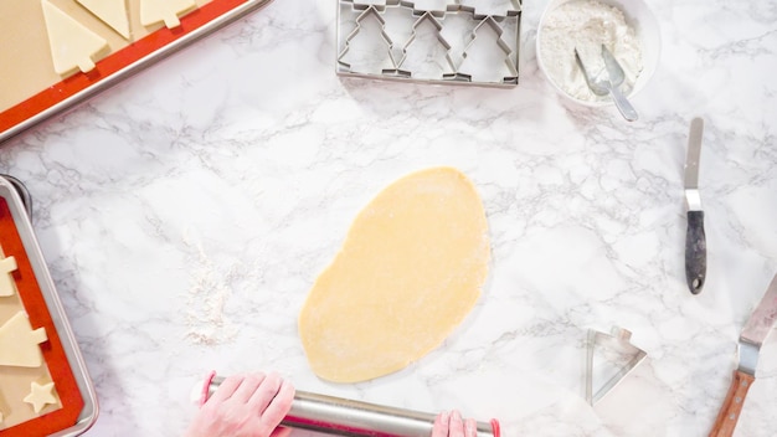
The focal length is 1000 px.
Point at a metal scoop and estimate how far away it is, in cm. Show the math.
Pixel: (608, 83)
Edge pixels: (576, 49), (634, 119)
Span in pixels = sqrt((634 - 576)^2 + (119 - 49)^2) = 91 px
Physical span: about 11.7 cm
Depth = focal length * physical span / span in pixels = 1000 * 11.7 / 91 = 128.6 cm
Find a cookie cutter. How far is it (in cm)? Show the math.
Pixel: (618, 346)
Edge pixels: (590, 404), (626, 329)
Span in pixels = sqrt((626 - 590)^2 + (404 - 329)^2) = 83 px
Physical span: about 10.8 cm
Depth = focal length * physical span / span in pixels = 1000 * 10.8 / 83 = 130.1 cm
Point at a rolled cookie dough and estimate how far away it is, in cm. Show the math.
Pixel: (399, 279)
Edge pixels: (322, 376), (471, 183)
Span in pixels = sqrt((471 - 322)^2 + (376 - 183)^2) = 244 px
Physical span: about 32.0 cm
Depth = focal length * physical span / span in pixels = 1000 * 32.0 / 244 = 131.1 cm
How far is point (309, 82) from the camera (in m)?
1.319
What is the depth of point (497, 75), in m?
1.316
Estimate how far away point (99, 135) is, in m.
1.314
